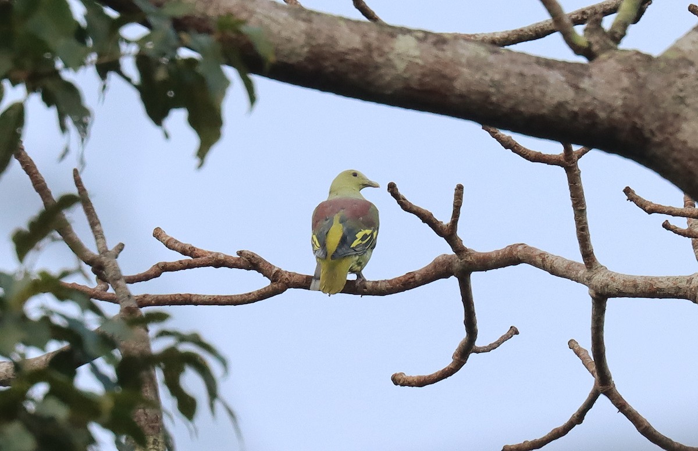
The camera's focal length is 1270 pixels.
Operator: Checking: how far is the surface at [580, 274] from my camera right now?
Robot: 6.5 feet
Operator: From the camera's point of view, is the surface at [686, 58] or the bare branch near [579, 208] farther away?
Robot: The bare branch near [579, 208]
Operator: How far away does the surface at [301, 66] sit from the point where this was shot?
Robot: 4.7 feet
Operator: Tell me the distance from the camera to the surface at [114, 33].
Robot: 4.4 feet
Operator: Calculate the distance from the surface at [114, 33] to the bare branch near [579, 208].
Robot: 3.1 feet
